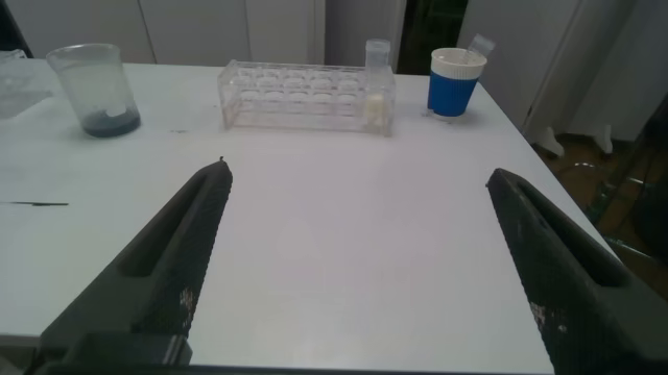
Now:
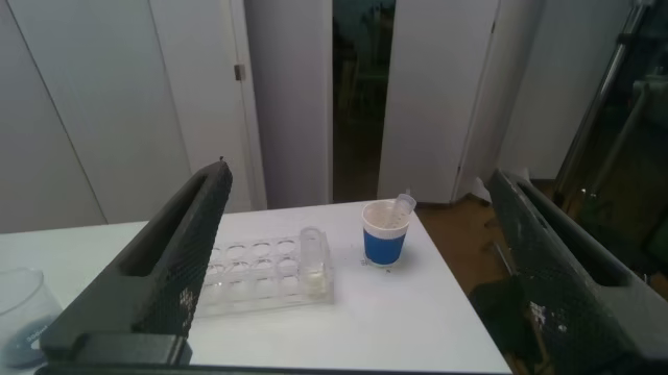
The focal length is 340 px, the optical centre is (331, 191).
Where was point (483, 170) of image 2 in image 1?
[557, 122]
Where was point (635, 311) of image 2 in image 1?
on the gripper
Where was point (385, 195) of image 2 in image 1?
hidden
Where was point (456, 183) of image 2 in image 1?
[524, 128]
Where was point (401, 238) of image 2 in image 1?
[472, 82]
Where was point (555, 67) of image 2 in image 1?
out of view
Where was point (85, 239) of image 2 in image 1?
[155, 71]
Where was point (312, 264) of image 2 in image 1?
[375, 84]
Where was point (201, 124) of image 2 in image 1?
[269, 19]
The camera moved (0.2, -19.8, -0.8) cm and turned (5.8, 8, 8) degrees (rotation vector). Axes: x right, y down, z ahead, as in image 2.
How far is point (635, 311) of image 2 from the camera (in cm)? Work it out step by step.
In image 1: it moves with the camera, so can't triangulate
Depth ≈ 6.9 cm
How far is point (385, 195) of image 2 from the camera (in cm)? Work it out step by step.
In image 1: hidden, so can't triangulate
Depth ≈ 182.4 cm
